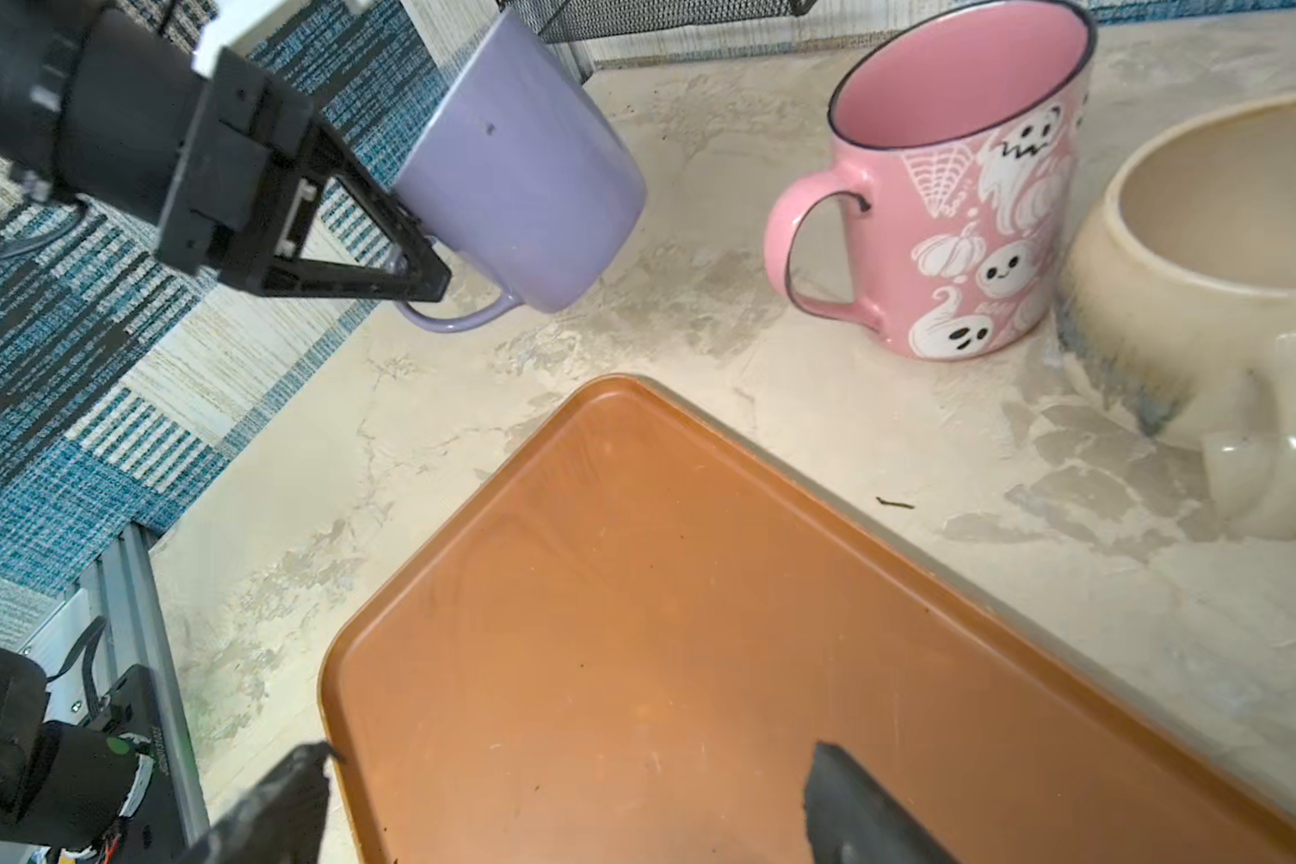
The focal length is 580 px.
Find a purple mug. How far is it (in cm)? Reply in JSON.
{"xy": [519, 179], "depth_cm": 22.7}
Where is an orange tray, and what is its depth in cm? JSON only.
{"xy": [644, 614], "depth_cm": 29.1}
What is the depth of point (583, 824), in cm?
25.2
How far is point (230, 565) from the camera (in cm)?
49.5
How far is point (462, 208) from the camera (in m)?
0.232
